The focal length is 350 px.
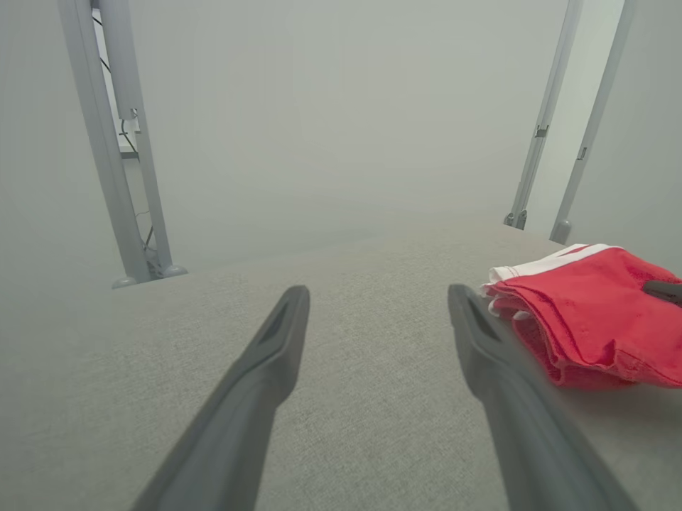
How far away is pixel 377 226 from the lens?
2.727ft

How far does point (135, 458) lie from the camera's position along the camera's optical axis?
18.6 centimetres

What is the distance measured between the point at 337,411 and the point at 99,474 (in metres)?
0.123

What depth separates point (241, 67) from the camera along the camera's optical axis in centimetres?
57.8

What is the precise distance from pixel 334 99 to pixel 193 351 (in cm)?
54.6

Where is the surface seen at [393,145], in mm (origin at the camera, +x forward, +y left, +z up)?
(761, -113, 239)

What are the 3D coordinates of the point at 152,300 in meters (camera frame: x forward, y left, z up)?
(0.331, 0.168, -0.041)

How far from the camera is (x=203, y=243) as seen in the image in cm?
66.8

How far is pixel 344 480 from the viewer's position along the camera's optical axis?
0.175 metres

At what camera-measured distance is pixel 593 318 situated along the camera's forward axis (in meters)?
0.221

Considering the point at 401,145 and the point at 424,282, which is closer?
the point at 424,282

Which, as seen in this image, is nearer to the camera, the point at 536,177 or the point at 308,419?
the point at 308,419

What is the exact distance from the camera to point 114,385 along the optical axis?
0.232 m

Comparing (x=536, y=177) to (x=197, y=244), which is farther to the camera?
(x=536, y=177)

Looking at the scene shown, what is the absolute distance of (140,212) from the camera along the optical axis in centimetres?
60.2

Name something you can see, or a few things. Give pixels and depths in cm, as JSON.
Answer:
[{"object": "garment", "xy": [612, 319], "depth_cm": 21.7}]

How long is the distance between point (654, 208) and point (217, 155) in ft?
3.157

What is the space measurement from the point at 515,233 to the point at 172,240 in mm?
580
